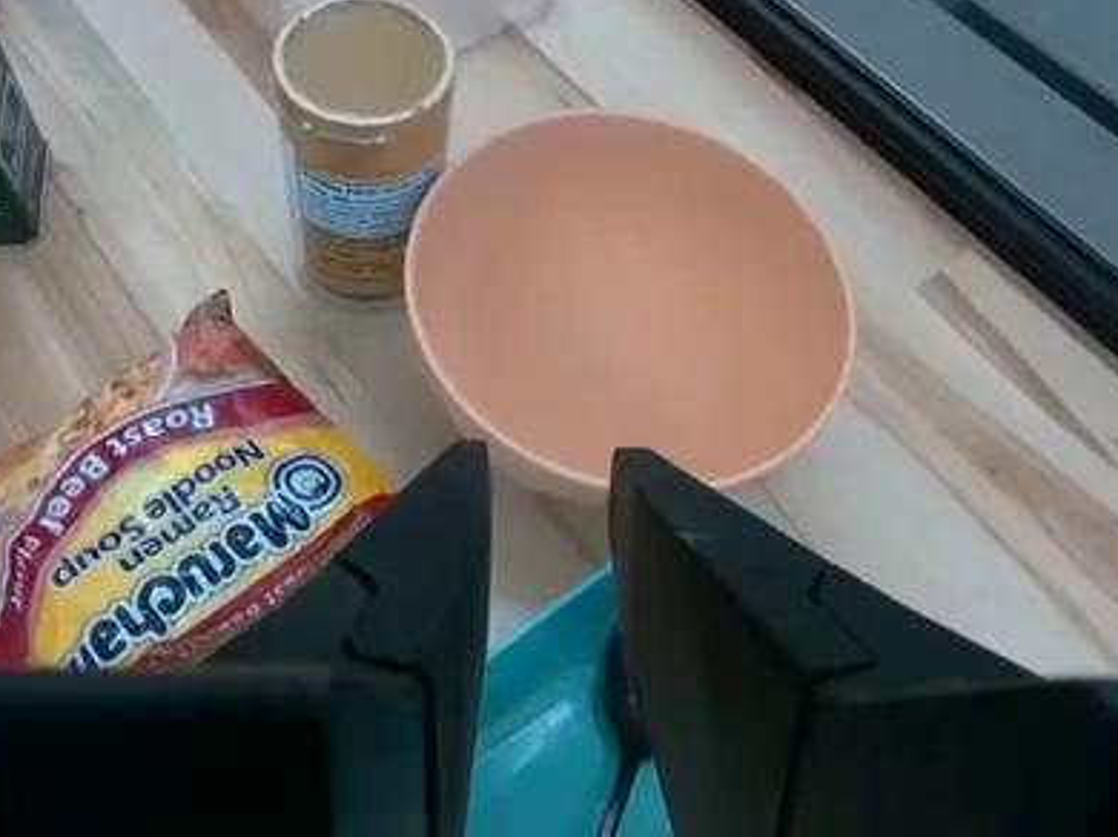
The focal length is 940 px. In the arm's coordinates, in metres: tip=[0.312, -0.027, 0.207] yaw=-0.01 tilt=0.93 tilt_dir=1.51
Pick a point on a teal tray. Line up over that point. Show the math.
Teal tray: pixel (546, 761)
Going straight down, the gripper lands at: (452, 760)
Gap right in the picture ≈ 0.029 m
Gap up in the picture ≈ -0.001 m
Picture right, in the arm's axes = (cos(yaw), sin(yaw)) = (cos(-0.01), sin(-0.01)) = (1.000, -0.010)
Picture up, in the arm's axes = (-sin(yaw), cos(yaw)) = (0.010, 1.000)
Move = gap right × picture right + gap up × picture up = 0.029 × (1.000, -0.010) + (-0.001) × (0.010, 1.000) = (0.029, -0.001) m
Target = tip + move = (0.312, -0.027) + (0.029, -0.001) = (0.341, -0.028) m
Distance to move = √(0.029² + (-0.001)²) = 0.029 m
Lined up to begin with (within 0.02 m)? 0.029 ≥ 0.02, so no
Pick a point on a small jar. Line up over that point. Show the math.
Small jar: pixel (362, 58)
Going straight down, the gripper lands at: (452, 760)
Gap right in the picture ≈ -0.039 m
Gap up in the picture ≈ 0.195 m
Picture right, in the arm's axes = (cos(yaw), sin(yaw)) = (cos(-0.01), sin(-0.01)) = (1.000, -0.010)
Picture up, in the arm's axes = (-sin(yaw), cos(yaw)) = (0.010, 1.000)
Move = gap right × picture right + gap up × picture up = -0.039 × (1.000, -0.010) + 0.195 × (0.010, 1.000) = (-0.037, 0.195) m
Target = tip + move = (0.312, -0.027) + (-0.037, 0.195) = (0.275, 0.168) m
Distance to move = √((-0.037)² + 0.195²) = 0.198 m
Lined up to begin with (within 0.02 m)? 0.198 ≥ 0.02, so no
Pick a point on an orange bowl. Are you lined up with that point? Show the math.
Orange bowl: pixel (629, 290)
Going straight down, the gripper lands at: (452, 760)
Gap right in the picture ≈ 0.066 m
Gap up in the picture ≈ 0.169 m
Picture right, in the arm's axes = (cos(yaw), sin(yaw)) = (cos(-0.01), sin(-0.01)) = (1.000, -0.010)
Picture up, in the arm's axes = (-sin(yaw), cos(yaw)) = (0.010, 1.000)
Move = gap right × picture right + gap up × picture up = 0.066 × (1.000, -0.010) + 0.169 × (0.010, 1.000) = (0.068, 0.168) m
Target = tip + move = (0.312, -0.027) + (0.068, 0.168) = (0.380, 0.141) m
Distance to move = √(0.068² + 0.168²) = 0.181 m
Lined up (within 0.02 m)? 0.181 ≥ 0.02, so no
